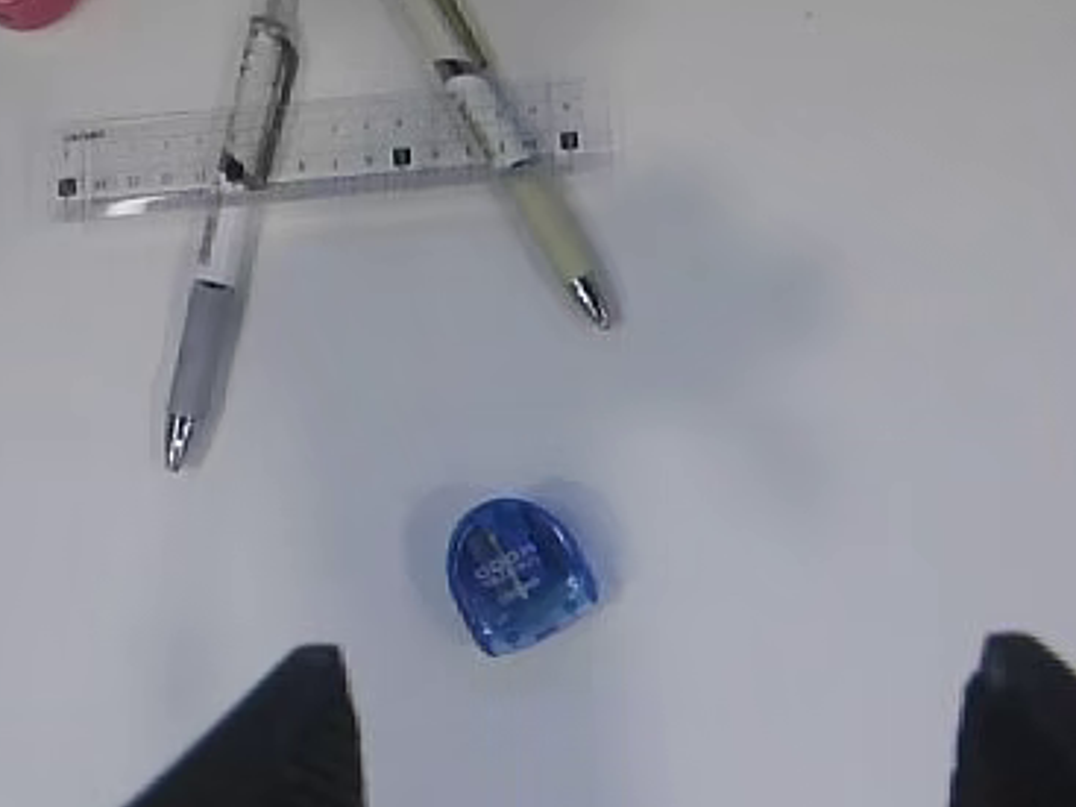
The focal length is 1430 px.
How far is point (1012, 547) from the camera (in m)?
0.40
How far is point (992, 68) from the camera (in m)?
0.43
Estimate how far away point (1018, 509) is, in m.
0.41
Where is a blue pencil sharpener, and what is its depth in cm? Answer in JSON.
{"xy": [523, 582], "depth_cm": 39.3}
